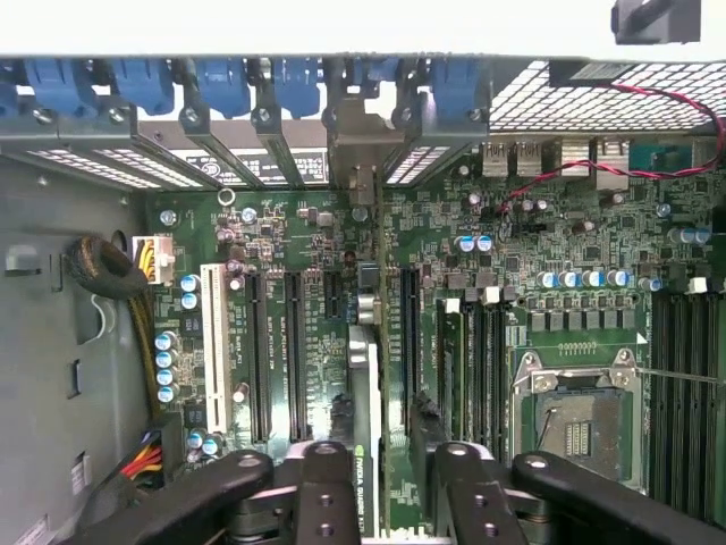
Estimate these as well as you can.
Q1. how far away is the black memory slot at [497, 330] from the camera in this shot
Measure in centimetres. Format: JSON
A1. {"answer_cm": 24.2}

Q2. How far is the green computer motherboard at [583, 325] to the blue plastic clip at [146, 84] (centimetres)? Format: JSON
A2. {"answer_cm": 23.3}

